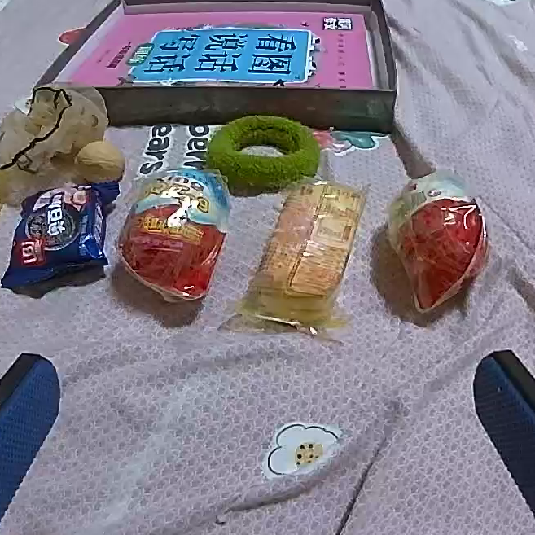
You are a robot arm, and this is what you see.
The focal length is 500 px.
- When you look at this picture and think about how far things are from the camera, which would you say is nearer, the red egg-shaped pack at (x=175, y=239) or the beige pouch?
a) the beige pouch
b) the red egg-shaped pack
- b)
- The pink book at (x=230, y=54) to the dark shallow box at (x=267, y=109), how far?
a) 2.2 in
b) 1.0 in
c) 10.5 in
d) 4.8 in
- d)
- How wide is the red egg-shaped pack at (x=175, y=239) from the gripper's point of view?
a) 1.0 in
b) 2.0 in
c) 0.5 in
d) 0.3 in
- b)
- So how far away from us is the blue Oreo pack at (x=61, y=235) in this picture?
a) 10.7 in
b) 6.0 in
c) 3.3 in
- a)
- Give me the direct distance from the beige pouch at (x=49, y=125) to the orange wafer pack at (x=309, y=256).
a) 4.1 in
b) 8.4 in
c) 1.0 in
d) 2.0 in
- b)
